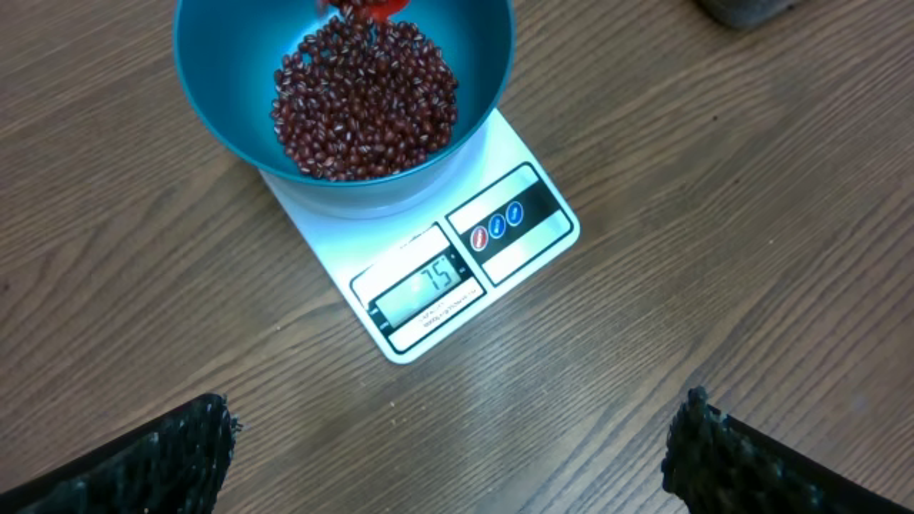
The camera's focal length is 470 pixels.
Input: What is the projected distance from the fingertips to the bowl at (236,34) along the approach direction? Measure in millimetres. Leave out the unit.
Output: 220
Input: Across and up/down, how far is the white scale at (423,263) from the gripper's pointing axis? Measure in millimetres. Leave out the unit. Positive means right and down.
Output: (-22, 60)
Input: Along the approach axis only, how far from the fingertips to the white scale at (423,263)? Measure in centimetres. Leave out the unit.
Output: 19.2
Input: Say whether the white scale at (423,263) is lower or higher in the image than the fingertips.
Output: higher
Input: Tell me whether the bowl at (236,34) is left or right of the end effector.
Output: left
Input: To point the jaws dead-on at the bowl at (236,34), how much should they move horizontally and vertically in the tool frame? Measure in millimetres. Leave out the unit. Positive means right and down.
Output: (-127, -71)
